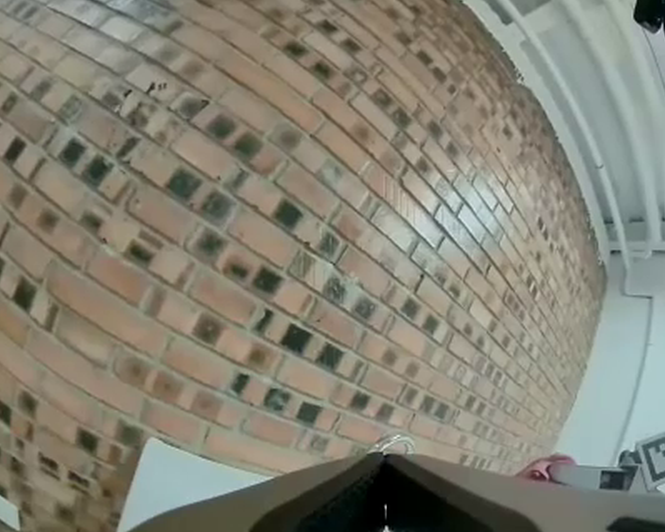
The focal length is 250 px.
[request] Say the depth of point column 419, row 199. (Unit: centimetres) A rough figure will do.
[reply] 58
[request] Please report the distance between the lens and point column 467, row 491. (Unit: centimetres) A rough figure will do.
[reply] 5
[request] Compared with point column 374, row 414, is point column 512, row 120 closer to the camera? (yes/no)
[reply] No
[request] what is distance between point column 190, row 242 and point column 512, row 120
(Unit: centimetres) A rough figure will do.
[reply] 107
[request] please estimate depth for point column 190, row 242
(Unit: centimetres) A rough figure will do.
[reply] 42
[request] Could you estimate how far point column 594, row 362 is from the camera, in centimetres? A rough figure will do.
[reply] 100
